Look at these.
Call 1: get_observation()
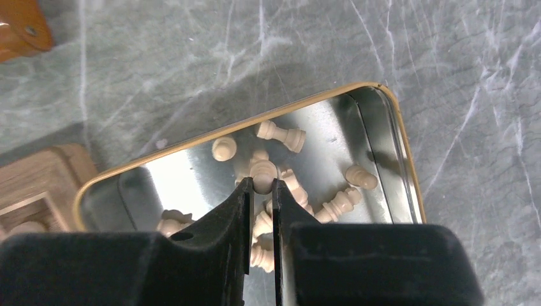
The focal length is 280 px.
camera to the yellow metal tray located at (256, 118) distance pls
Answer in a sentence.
The yellow metal tray located at (256, 118) is at a depth of 145 millimetres.

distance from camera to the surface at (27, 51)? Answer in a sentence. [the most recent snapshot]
The camera is separated from the surface at (27, 51) by 157 millimetres.

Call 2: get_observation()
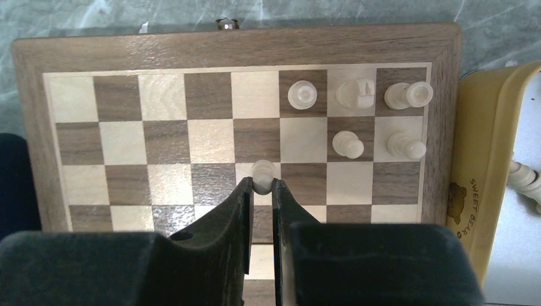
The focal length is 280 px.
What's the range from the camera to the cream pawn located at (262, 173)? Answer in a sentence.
The cream pawn located at (262, 173) sits 137 millimetres from the camera.

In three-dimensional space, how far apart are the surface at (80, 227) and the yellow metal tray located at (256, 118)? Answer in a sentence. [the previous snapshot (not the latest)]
The Euclidean distance from the surface at (80, 227) to the yellow metal tray located at (256, 118) measures 105 millimetres.

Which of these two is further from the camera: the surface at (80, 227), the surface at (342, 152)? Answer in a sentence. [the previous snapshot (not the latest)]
Of the surface at (80, 227) and the surface at (342, 152), the more remote from the camera is the surface at (342, 152).

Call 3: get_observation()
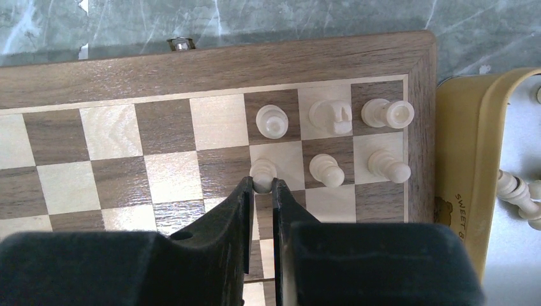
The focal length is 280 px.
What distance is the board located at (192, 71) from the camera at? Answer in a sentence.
The board located at (192, 71) appears at a camera distance of 153 millimetres.

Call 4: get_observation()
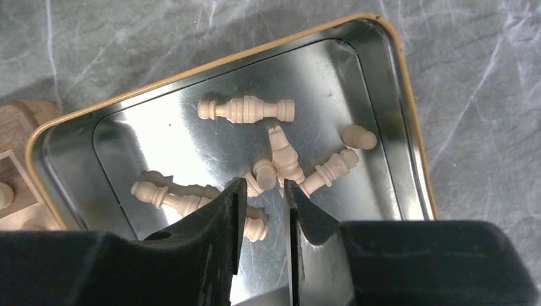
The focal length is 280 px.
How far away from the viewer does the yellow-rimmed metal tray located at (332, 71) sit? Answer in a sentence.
The distance from the camera to the yellow-rimmed metal tray located at (332, 71) is 180 millimetres.

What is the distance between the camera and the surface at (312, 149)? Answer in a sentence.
The camera is separated from the surface at (312, 149) by 189 millimetres.

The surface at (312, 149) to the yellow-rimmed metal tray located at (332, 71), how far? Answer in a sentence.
The distance separating the surface at (312, 149) and the yellow-rimmed metal tray located at (332, 71) is roughly 53 millimetres.

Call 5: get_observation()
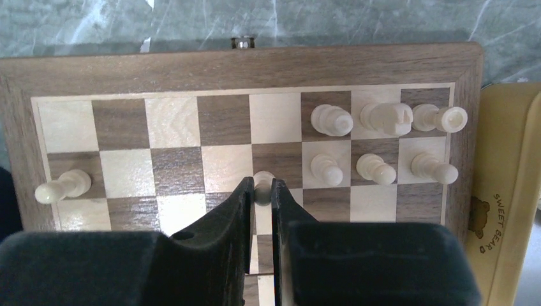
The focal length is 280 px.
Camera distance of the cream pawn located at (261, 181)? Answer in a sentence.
Looking through the camera, the cream pawn located at (261, 181) is about 167 millimetres away.

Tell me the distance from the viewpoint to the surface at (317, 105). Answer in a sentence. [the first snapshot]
Along the camera's viewing axis, the surface at (317, 105) is 201 millimetres out.

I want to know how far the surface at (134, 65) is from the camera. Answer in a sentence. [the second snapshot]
The distance between the lens and the surface at (134, 65) is 179 millimetres.

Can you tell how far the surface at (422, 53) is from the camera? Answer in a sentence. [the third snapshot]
The range from the camera to the surface at (422, 53) is 157 millimetres.

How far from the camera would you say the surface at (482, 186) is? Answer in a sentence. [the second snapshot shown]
The camera's distance to the surface at (482, 186) comes out to 164 millimetres.

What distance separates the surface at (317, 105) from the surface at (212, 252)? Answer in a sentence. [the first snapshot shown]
The actual distance between the surface at (317, 105) and the surface at (212, 252) is close to 164 millimetres.

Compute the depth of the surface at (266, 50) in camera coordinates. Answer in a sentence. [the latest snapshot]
The surface at (266, 50) has a depth from the camera of 160 millimetres.

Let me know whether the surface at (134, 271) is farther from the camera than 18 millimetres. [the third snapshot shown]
yep

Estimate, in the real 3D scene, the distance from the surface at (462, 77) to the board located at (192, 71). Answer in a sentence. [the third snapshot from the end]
The straight-line distance between the surface at (462, 77) and the board located at (192, 71) is 166 millimetres.

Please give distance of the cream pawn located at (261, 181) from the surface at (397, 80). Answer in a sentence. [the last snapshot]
The straight-line distance between the cream pawn located at (261, 181) and the surface at (397, 80) is 102 millimetres.

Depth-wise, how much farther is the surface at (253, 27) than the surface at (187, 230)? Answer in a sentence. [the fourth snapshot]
Relative to the surface at (187, 230), the surface at (253, 27) is further back by 94 millimetres.

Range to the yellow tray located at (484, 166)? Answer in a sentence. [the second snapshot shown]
The camera is separated from the yellow tray located at (484, 166) by 163 millimetres.

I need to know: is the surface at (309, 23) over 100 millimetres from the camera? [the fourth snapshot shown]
yep

